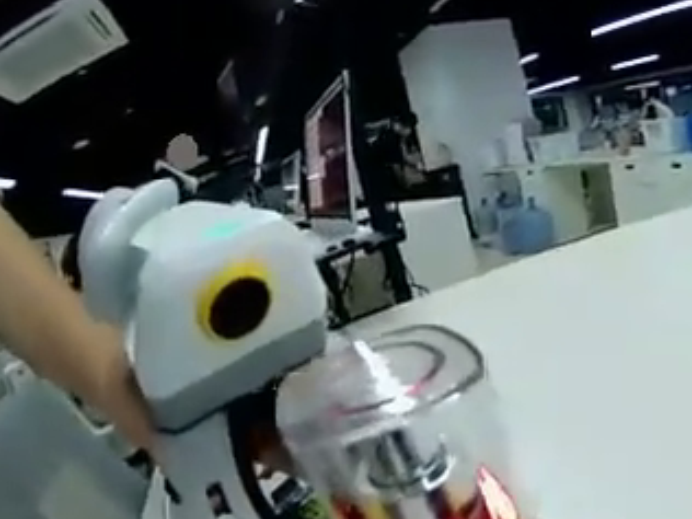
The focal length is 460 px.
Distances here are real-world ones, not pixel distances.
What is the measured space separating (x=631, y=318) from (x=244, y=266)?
1.398ft

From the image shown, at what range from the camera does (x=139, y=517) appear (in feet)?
1.260

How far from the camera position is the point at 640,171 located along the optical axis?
7.758 feet

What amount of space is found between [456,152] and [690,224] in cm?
370.2

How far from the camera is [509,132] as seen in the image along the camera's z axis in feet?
12.451

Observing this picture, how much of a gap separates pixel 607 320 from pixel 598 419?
0.185 meters

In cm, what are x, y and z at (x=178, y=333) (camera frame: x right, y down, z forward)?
(-5.5, 2.1, 14.1)

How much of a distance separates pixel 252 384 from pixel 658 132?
3.018 metres

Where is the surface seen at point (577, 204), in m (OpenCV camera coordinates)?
(1.849, -0.511, 3.432)

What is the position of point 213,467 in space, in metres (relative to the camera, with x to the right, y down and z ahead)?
(-0.052, 0.071, 0.151)

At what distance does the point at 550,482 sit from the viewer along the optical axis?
0.774 feet

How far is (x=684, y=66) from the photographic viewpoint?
407.2 centimetres

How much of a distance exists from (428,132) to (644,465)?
433.2 cm

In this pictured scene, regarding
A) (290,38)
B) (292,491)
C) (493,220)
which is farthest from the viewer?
(493,220)

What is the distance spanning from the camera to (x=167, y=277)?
0.137m

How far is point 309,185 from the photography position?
98.4cm

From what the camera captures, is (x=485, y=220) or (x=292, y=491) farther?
(x=485, y=220)

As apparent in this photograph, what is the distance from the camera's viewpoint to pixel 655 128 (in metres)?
2.338

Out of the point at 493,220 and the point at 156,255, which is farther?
the point at 493,220

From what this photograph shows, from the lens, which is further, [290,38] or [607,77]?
[607,77]

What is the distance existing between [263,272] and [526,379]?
30.7 centimetres

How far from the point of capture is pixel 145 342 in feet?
0.457

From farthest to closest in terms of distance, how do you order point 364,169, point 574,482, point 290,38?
point 364,169 > point 290,38 > point 574,482
